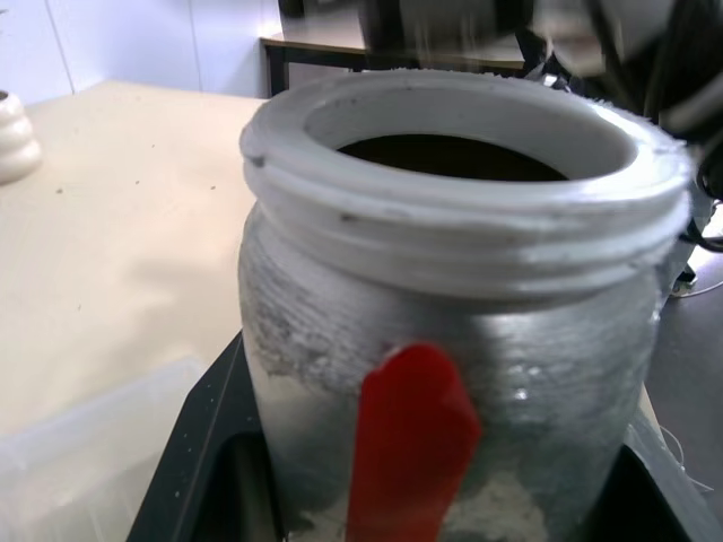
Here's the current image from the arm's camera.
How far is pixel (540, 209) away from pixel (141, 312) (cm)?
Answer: A straight line from pixel (540, 209) to pixel (141, 312) would be 30.5 cm long.
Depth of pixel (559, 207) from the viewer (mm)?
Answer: From where the picture was taken, pixel (559, 207) is about 54 mm away.
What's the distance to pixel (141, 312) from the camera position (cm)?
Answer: Measured from the camera, pixel (141, 312) is 30.3 cm away.
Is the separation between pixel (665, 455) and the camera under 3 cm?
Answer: No.
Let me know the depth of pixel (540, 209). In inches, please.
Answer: The distance between the lens and pixel (540, 209) is 2.1 in.
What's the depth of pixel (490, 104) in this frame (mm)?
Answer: The camera sees pixel (490, 104) at a depth of 64 mm.
